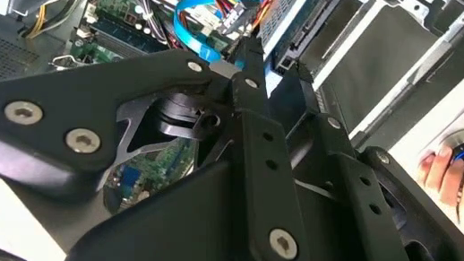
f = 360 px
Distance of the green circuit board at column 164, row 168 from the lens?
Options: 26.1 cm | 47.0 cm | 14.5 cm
47.0 cm
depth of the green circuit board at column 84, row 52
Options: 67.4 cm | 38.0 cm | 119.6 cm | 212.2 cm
38.0 cm
